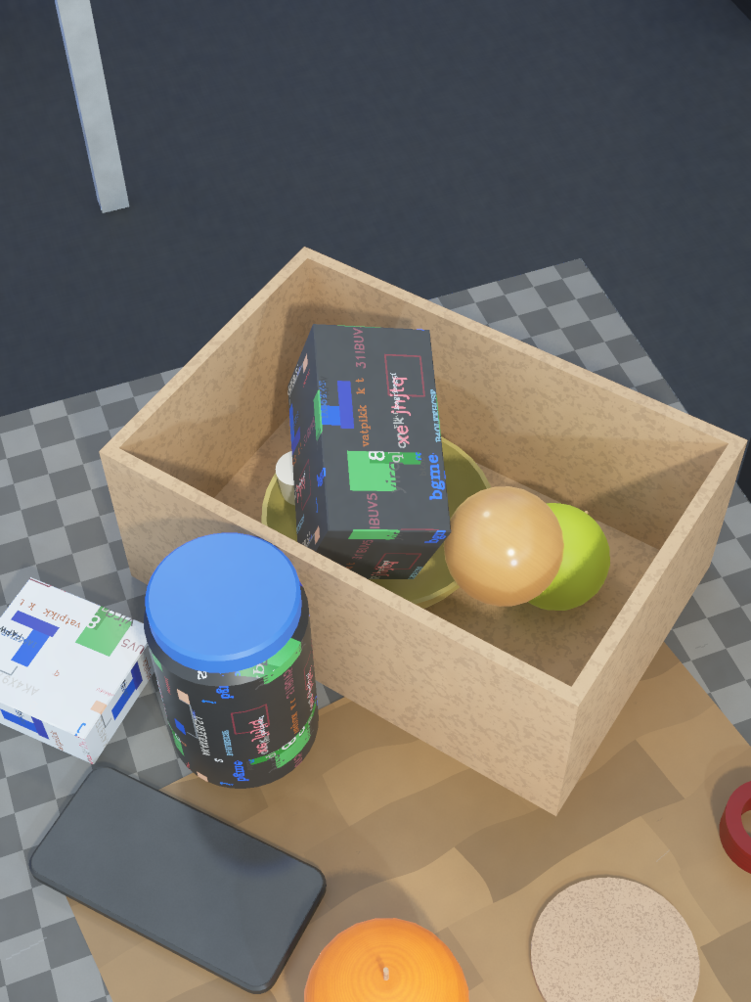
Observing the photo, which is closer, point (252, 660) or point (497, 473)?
point (252, 660)

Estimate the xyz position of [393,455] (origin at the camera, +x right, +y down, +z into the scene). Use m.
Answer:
(0.010, -0.025, 0.768)

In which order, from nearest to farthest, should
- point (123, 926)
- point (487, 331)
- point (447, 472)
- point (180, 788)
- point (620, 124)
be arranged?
point (123, 926) < point (180, 788) < point (487, 331) < point (447, 472) < point (620, 124)

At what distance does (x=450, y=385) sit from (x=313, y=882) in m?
0.32

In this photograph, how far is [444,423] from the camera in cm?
90.9

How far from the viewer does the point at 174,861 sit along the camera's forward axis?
0.74m

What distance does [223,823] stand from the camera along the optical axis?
0.76 m

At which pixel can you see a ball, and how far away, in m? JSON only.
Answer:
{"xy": [504, 546], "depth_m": 0.744}

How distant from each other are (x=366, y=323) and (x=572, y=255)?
1161mm

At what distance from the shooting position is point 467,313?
39.80 inches

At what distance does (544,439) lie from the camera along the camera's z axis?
86.3 centimetres

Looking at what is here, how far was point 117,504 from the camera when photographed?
809 mm

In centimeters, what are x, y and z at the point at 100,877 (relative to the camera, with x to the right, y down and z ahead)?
(-14.6, 19.9, 73.9)

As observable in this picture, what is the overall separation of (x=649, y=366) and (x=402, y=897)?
0.42 meters

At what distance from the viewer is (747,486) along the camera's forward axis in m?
1.38

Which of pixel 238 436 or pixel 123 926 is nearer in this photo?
pixel 123 926

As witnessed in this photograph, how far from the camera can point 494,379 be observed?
2.787 feet

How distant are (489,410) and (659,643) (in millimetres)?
178
